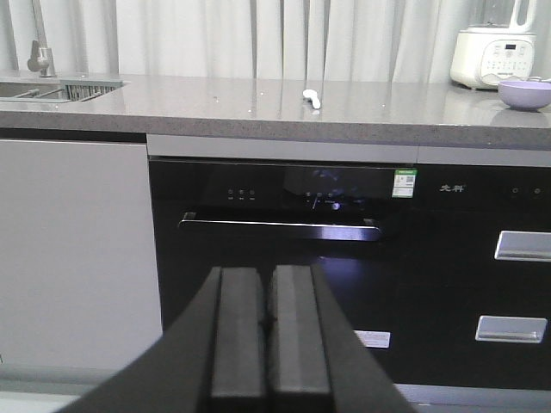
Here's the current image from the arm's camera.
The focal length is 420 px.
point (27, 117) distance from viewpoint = 92.5 centimeters.
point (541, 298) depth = 103.1 centimeters.
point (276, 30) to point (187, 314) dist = 145.1 centimeters.
